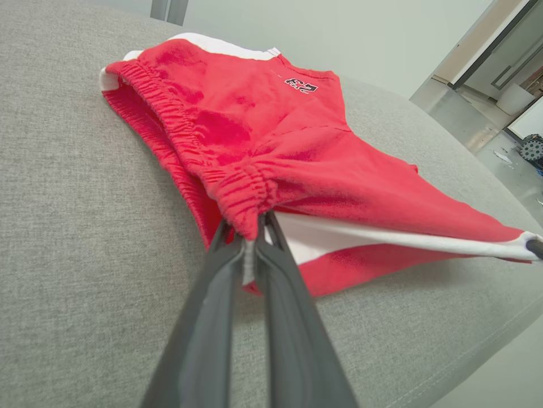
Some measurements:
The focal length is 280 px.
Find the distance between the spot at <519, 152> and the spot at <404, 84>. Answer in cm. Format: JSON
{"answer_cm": 285.5}
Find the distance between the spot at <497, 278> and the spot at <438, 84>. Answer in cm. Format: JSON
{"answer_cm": 414.3}
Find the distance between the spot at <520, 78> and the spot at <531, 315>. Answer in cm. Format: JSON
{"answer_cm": 541.3}
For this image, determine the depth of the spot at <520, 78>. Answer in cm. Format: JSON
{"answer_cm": 415.6}
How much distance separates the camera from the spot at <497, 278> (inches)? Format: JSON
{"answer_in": 12.7}
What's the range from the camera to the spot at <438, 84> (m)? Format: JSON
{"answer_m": 3.653}
